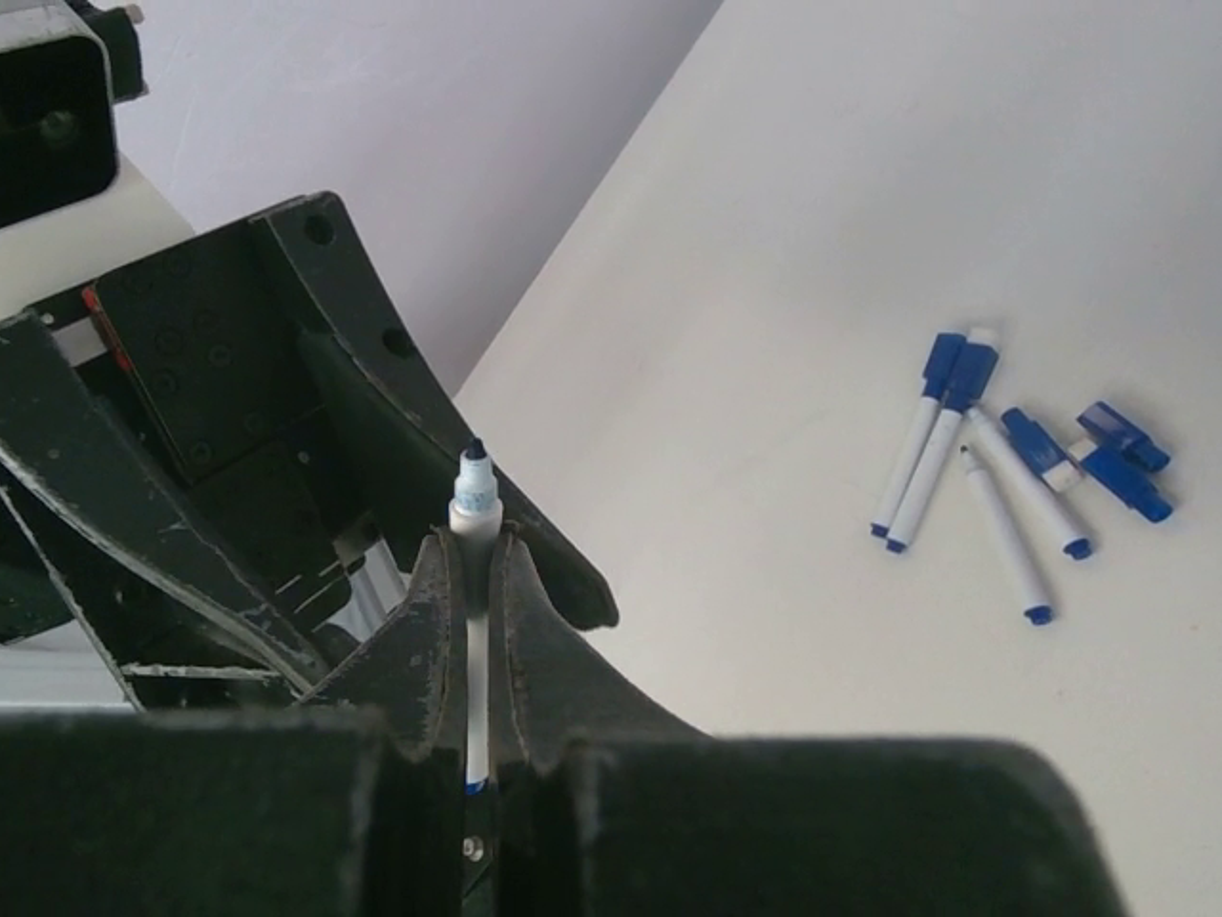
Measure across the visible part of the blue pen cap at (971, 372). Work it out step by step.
True size ~ 4.0 cm
Edge pixels: (955, 409), (989, 332)
Apparent size = sqrt((989 - 955)**2 + (409 - 332)**2) = 84 px
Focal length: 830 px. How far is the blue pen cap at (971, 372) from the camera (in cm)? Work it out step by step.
Distance from the camera = focal length * true size / apparent size = 830 * 4.0 / 84 = 39.5 cm
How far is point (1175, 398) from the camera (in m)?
0.323
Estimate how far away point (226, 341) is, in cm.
19.1
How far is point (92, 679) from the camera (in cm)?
45.3
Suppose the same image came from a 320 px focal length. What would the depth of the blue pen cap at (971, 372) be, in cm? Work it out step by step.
Distance from the camera = focal length * true size / apparent size = 320 * 4.0 / 84 = 15.2 cm
